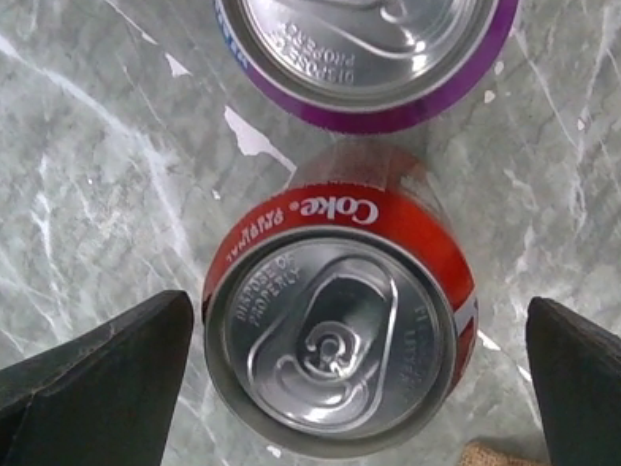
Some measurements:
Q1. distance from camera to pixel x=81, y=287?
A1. 26.6cm

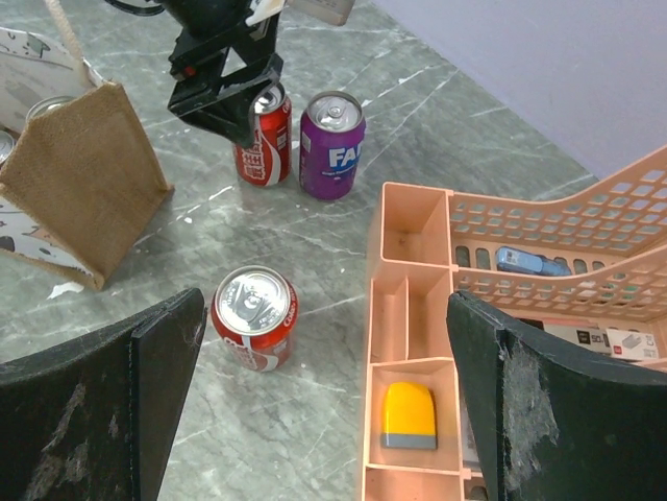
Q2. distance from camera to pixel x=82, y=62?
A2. 33.5cm

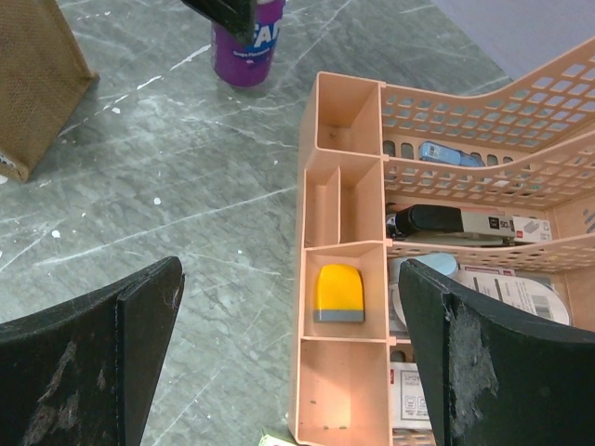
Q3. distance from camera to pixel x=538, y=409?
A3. 6.6cm

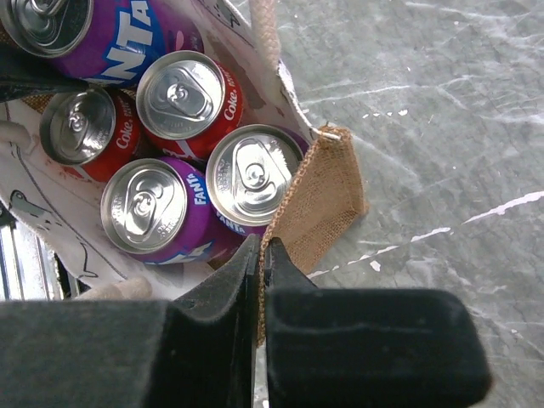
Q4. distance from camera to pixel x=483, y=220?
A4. 25.4cm

